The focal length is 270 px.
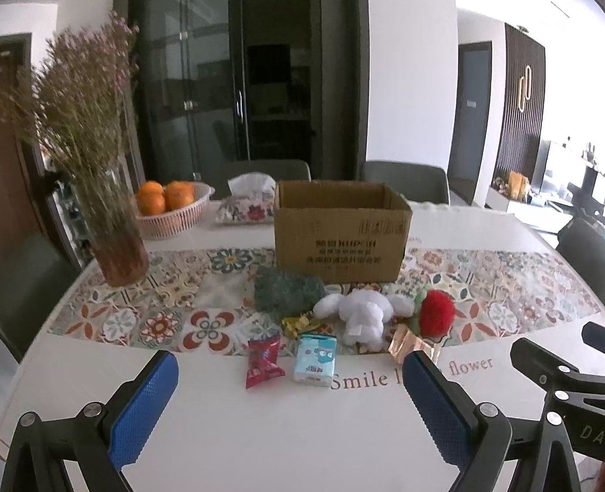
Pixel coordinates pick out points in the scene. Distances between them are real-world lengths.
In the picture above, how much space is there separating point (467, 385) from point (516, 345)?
26.4cm

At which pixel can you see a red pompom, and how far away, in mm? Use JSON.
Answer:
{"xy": [437, 315], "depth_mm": 370}

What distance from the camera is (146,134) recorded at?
1.536 meters

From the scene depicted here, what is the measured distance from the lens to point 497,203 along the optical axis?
2.263m

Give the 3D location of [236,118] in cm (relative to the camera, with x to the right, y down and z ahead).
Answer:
(-39.7, -79.8, 152.6)

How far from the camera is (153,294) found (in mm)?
470

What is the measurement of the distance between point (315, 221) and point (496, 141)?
2939 millimetres

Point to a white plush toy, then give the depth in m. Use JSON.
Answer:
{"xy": [358, 313], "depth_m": 0.367}

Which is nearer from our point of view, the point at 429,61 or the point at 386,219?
the point at 386,219

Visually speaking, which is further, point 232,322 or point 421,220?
point 421,220

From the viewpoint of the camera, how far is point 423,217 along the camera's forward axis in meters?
0.770

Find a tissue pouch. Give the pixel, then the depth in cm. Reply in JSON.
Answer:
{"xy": [247, 204], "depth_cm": 69.1}

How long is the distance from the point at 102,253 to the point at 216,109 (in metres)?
1.377

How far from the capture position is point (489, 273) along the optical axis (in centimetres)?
53.7

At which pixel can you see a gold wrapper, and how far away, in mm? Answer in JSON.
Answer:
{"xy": [300, 323], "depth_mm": 389}

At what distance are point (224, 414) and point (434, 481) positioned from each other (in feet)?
0.908

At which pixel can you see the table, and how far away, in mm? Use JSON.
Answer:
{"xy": [293, 453], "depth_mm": 244}

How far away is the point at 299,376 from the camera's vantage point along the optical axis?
1.040 feet

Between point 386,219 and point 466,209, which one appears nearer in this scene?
point 386,219

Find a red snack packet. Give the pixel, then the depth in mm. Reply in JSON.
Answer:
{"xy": [263, 361], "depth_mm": 323}

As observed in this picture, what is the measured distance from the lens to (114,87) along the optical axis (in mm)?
343

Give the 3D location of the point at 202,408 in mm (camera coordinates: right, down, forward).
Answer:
(-127, 205, 286)

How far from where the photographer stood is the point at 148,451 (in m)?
0.222
